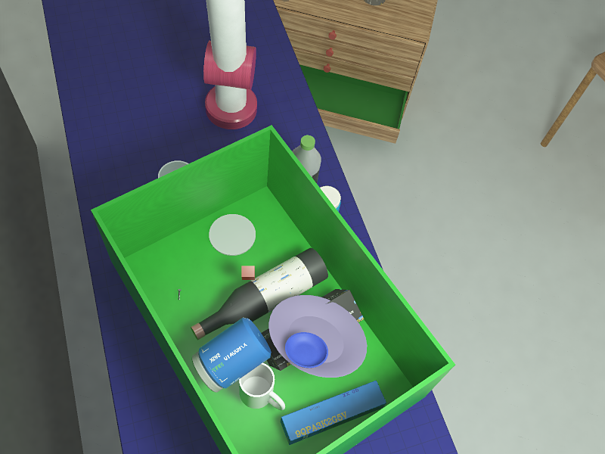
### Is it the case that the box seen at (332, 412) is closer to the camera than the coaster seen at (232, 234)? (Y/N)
Y.

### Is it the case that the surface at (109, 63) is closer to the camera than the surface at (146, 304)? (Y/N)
N.

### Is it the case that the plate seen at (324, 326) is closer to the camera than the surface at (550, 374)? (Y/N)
Y.

